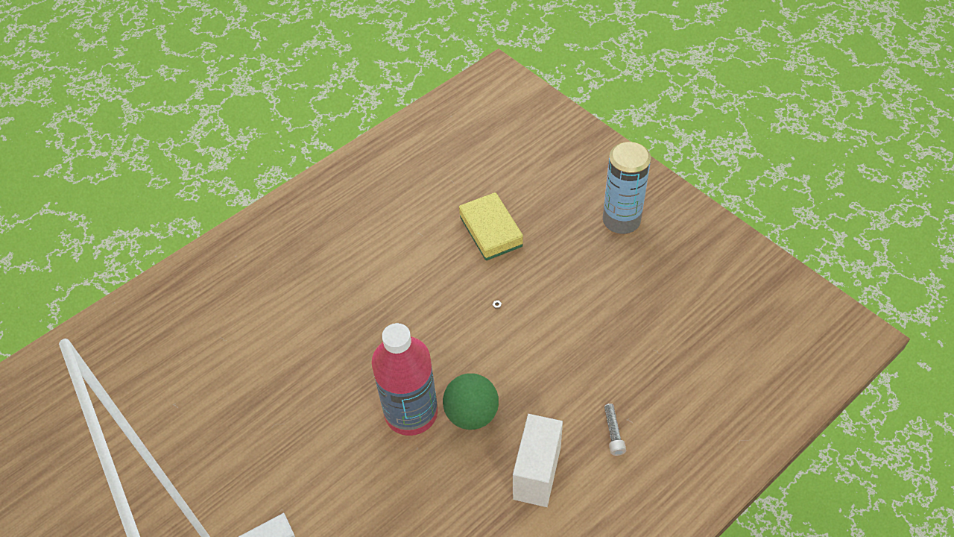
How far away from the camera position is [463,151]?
1407 millimetres

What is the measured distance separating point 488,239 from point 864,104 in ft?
5.200

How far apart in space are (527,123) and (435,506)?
2.043 ft

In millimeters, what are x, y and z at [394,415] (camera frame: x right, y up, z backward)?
(-96, -171, -1097)

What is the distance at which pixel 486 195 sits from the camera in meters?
1.323

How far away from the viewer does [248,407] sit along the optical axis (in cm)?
116.2

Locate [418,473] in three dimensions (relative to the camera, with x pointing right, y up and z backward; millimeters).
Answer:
(-68, -239, -1102)

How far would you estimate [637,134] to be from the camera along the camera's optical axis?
241.6 centimetres

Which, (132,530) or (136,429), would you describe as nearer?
(132,530)

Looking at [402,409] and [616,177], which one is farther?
[616,177]

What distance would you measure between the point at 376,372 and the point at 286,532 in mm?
206

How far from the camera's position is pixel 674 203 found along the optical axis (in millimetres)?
1332

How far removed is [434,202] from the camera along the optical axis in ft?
4.426

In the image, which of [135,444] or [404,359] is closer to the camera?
[135,444]

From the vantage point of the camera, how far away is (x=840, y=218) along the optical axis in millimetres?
2229

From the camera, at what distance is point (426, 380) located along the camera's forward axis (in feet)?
3.467

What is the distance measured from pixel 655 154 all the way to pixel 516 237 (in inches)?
47.00
